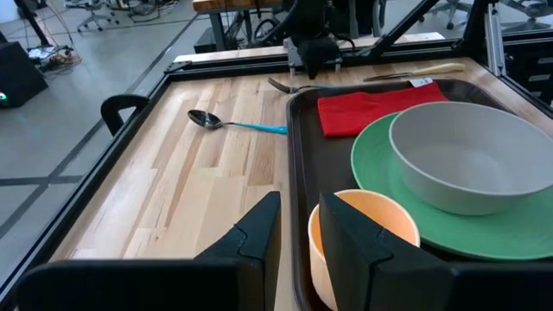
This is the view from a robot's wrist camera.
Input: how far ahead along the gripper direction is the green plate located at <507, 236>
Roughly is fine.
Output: 0.16 metres
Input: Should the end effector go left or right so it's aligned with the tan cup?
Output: right
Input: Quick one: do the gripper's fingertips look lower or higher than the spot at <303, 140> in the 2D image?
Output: lower
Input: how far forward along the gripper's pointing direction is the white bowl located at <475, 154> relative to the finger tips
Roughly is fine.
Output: 0.26 metres
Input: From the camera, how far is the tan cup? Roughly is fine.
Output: 0.26 metres
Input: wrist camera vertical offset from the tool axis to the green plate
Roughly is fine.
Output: down: 0.13 metres
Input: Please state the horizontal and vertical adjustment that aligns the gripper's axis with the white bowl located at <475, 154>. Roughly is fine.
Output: right: 0.26 metres / down: 0.07 metres
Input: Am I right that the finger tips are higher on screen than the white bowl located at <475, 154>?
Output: no
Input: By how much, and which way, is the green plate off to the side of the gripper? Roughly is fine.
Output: right: 0.24 metres
